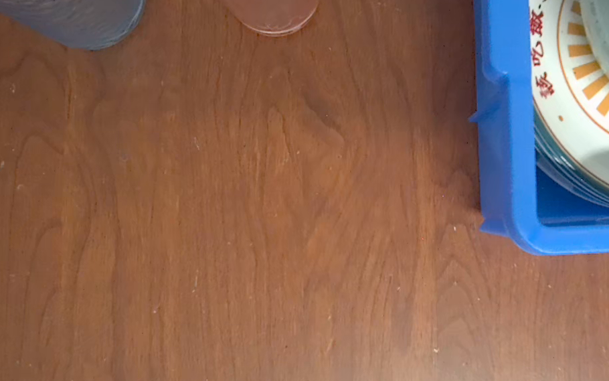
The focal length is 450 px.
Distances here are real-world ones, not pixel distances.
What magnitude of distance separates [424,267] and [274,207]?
0.10 meters

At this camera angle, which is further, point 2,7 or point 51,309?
point 51,309

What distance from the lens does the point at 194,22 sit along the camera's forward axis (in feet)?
1.01

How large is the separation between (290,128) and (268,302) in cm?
10.3

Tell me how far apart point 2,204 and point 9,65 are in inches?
3.06

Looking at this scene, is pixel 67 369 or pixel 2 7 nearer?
pixel 2 7

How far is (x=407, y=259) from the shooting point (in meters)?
0.29

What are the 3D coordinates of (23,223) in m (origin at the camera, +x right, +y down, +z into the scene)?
(-0.159, 0.018, 0.310)

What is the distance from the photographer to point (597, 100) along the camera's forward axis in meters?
0.24

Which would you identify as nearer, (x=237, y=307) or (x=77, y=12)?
(x=77, y=12)

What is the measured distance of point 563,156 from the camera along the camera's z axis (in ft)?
0.75

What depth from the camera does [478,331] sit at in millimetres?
280

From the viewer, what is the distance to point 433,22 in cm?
29.4

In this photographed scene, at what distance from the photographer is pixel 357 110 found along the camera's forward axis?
29.5 cm

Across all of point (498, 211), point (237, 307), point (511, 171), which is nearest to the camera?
point (511, 171)

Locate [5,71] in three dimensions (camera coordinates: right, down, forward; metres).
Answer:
(-0.172, -0.067, 0.317)

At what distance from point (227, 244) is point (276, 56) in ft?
0.38

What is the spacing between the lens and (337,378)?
0.942 feet

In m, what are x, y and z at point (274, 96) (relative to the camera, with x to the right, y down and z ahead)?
(-0.016, -0.056, 0.301)

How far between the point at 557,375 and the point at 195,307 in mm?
236

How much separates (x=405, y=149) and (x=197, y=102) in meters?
0.13

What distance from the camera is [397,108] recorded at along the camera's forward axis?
29.3 centimetres

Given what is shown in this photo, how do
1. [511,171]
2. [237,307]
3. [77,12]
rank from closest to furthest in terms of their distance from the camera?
1. [511,171]
2. [77,12]
3. [237,307]
